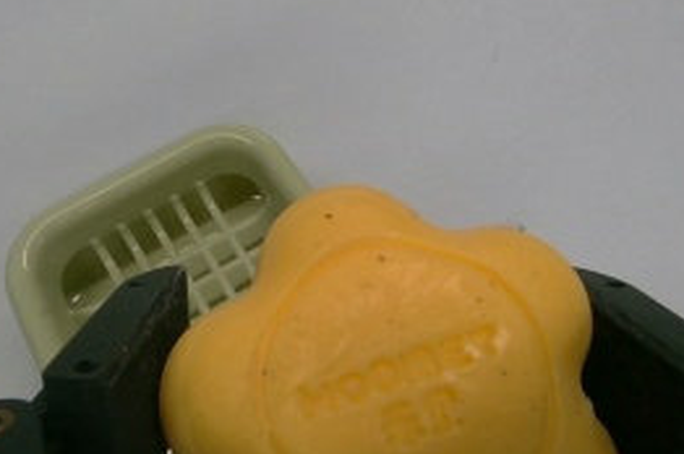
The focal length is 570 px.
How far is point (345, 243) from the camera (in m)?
0.07
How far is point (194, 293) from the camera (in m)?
0.16
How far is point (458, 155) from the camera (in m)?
0.20
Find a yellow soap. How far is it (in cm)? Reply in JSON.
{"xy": [379, 416], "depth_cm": 6.7}
